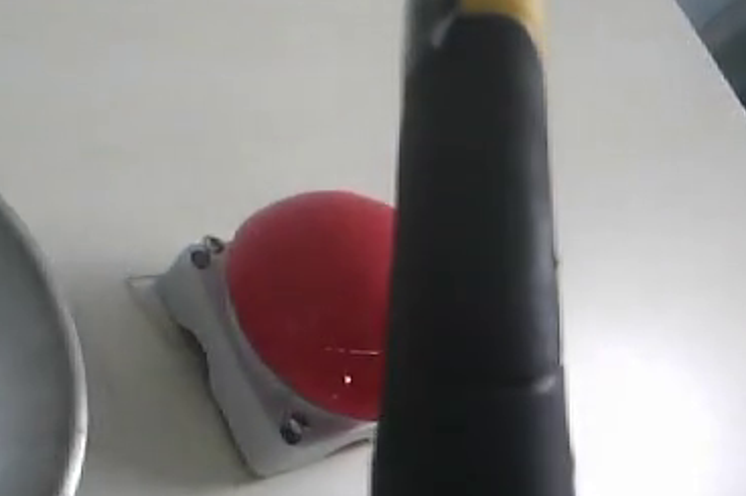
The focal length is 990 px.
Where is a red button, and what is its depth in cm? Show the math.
Location: (311, 258)
Edge pixels: (299, 393), (313, 193)
Size in the image = √((313 - 299)² + (393 - 193)²) = 200 px
Physical size ≈ 7.1 cm
Distance from the camera = focal length · physical size / size in the image = 990 · 7.1 / 200 = 35.1 cm
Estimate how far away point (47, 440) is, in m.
0.29
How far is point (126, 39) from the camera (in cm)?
41.5
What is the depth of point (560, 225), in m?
0.58
